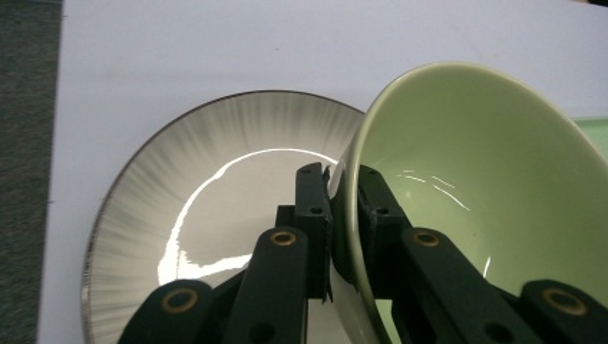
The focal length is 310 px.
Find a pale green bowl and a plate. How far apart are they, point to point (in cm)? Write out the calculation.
Pale green bowl: at (492, 168), depth ~ 14.3 cm
Plate: at (201, 187), depth ~ 16.4 cm
Difference in the image plane ~ 14.2 cm
Depth difference = 16.4 - 14.3 = 2.1 cm
Distance = sqrt(difference in the image plane**2 + depth difference**2) = sqrt(14.2**2 + 2.1**2) = 14.4 cm
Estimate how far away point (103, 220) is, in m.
0.122
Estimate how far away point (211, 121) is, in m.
0.164
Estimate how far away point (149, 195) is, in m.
0.143
